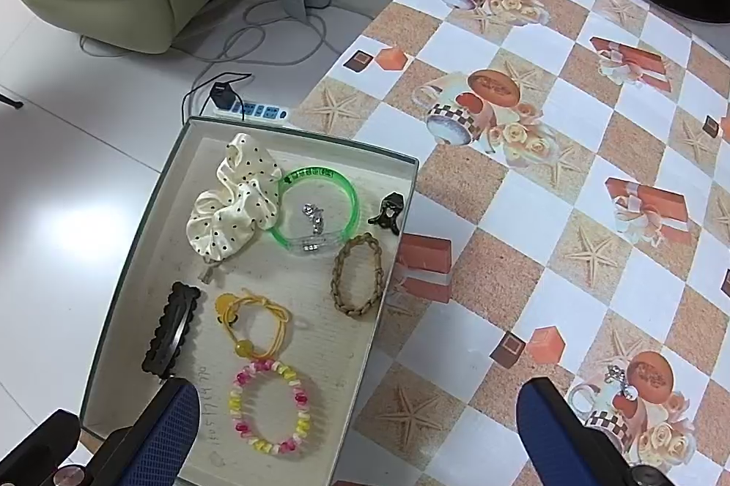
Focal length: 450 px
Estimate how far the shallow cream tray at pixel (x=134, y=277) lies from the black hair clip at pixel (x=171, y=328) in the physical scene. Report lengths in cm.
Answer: 5.6 centimetres.
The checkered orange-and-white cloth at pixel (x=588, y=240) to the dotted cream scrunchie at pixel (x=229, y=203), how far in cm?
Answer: 30.2 centimetres.
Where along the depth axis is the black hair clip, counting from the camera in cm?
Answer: 34.4 centimetres.
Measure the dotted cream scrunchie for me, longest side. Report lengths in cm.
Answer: 10.0 centimetres.
